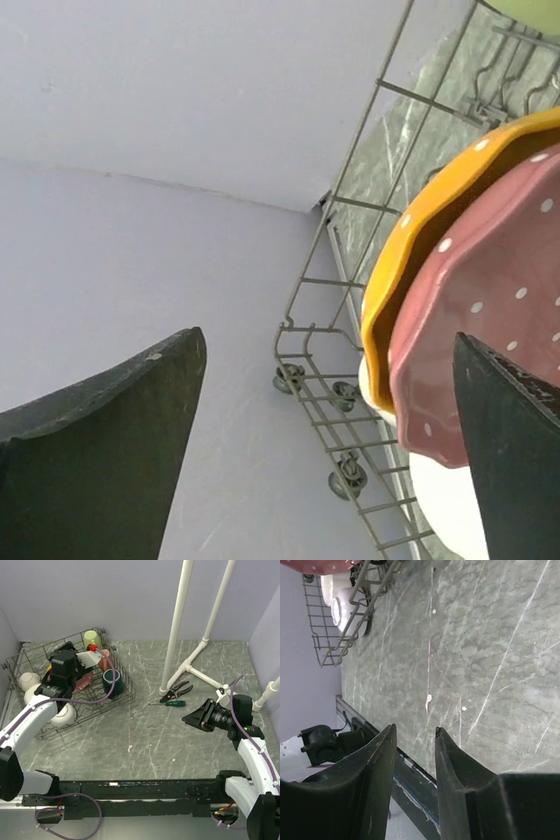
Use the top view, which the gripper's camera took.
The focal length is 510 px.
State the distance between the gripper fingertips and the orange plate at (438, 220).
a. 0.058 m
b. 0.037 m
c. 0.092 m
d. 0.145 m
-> c. 0.092 m
